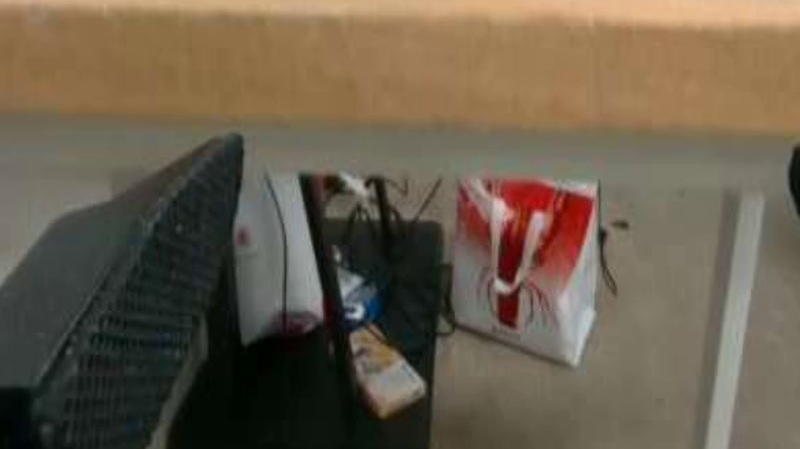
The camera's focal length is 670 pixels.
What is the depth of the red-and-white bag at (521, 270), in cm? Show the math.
Physical size ≈ 30.4 cm
Opposite edges: (454, 265), (596, 276)
Size in the image = √((596 − 454)² + (276 − 265)²) = 142 px
Distance = focal length × physical size ÷ size in the image = 670 × 30.4 ÷ 142 = 143.4 cm
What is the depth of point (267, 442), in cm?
106.9
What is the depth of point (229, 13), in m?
0.15
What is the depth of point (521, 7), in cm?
15.1
